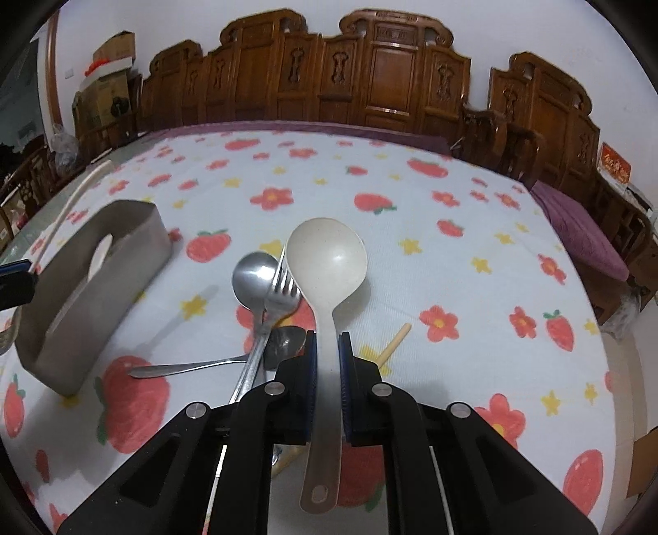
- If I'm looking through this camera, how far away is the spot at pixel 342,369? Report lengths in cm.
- Roughly 9.7 centimetres
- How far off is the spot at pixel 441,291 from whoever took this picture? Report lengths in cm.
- Roughly 20.8 centimetres
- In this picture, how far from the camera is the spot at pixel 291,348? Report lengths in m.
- Roughly 0.155 metres
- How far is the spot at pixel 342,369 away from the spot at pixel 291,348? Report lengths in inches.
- Roughly 2.6 inches
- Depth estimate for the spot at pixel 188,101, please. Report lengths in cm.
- Roughly 111.6 centimetres
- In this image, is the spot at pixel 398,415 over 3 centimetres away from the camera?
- Yes
